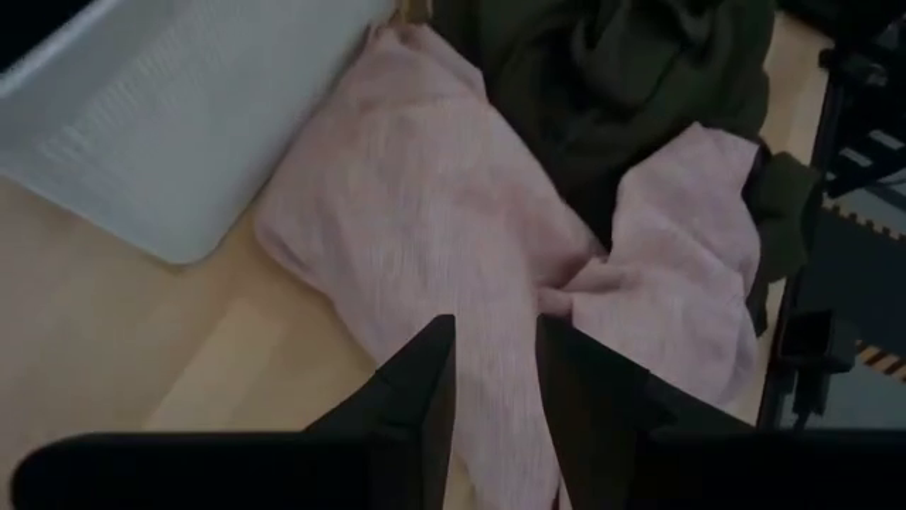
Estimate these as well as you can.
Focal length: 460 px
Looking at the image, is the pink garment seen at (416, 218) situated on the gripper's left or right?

left

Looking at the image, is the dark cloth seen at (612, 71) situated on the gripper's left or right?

right

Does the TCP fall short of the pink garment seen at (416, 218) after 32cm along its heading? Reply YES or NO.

NO.

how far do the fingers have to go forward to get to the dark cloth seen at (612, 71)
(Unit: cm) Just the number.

25.6

